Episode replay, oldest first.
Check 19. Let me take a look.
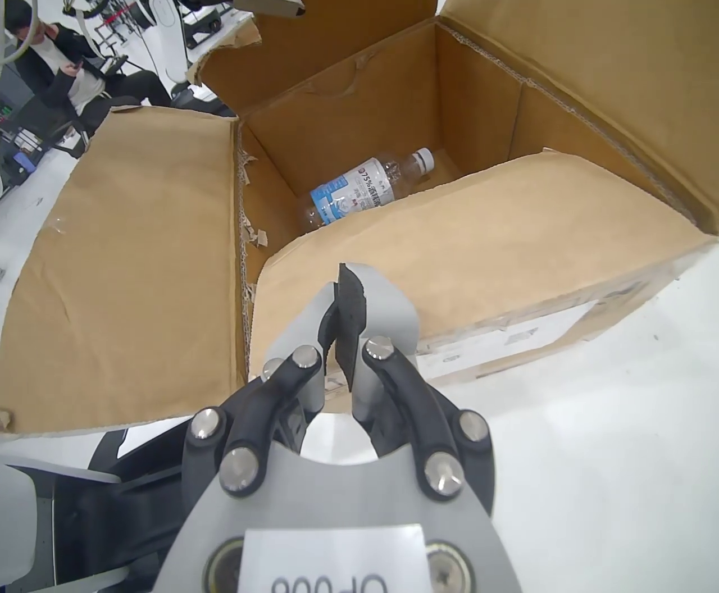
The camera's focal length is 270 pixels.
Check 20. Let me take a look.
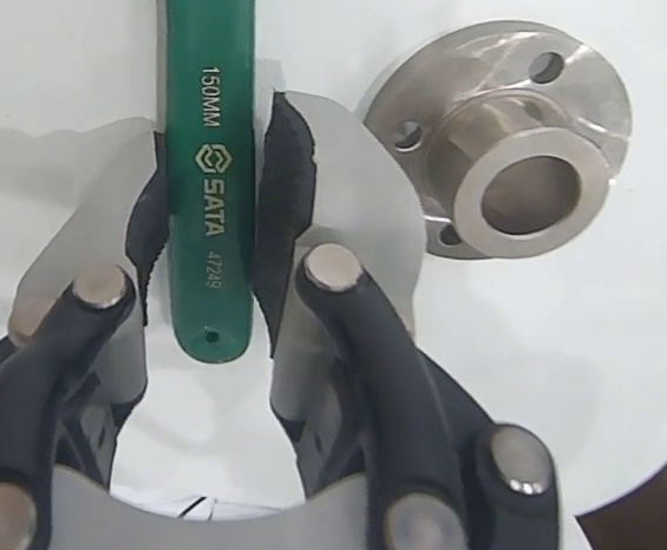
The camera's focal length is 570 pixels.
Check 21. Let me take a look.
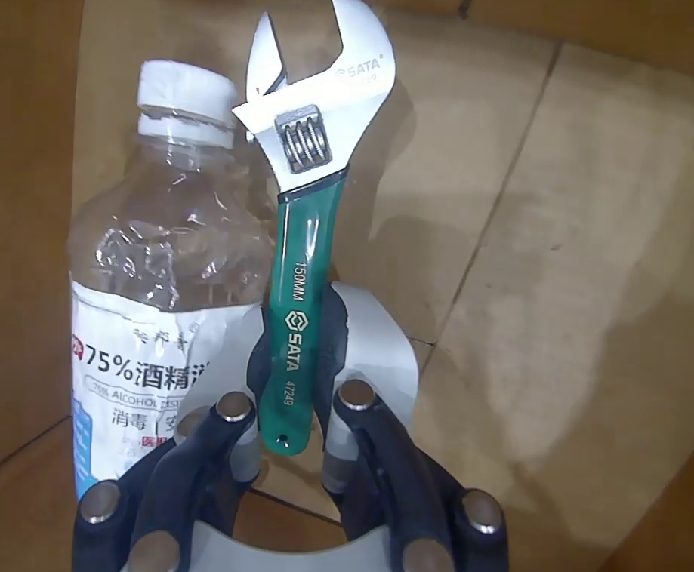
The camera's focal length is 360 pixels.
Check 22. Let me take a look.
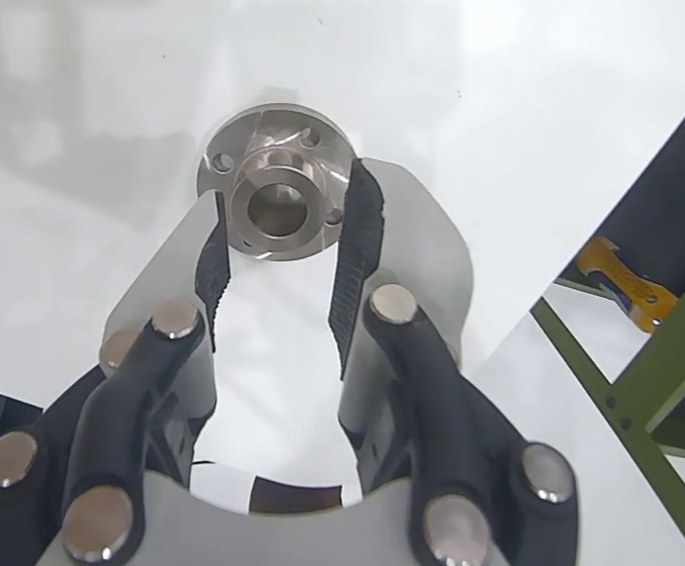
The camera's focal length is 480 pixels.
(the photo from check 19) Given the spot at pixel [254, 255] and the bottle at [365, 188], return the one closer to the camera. The spot at pixel [254, 255] is nearer.
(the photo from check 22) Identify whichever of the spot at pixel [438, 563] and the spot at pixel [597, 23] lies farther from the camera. The spot at pixel [597, 23] is deeper.
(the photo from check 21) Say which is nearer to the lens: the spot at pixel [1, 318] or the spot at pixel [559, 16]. The spot at pixel [559, 16] is nearer the lens.
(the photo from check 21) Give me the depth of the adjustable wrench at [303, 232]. Close to 0.108 m.
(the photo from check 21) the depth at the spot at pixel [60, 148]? It's roughly 0.142 m from the lens.
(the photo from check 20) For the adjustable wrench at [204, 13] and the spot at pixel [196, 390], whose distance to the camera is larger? The spot at pixel [196, 390] is the farther one.
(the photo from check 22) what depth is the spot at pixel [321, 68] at Maybe 0.142 m.
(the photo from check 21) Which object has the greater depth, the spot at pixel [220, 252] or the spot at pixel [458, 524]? The spot at pixel [220, 252] lies farther out.
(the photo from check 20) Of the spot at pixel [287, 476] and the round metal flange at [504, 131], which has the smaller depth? Looks like the round metal flange at [504, 131].
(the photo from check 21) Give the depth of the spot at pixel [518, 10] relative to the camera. That's 0.105 m.
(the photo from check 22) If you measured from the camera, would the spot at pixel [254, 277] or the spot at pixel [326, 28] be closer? Looks like the spot at pixel [326, 28].
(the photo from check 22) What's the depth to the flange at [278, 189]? 0.146 m from the camera.
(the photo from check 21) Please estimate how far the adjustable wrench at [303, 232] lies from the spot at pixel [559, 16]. Roughly 0.090 m in a straight line.
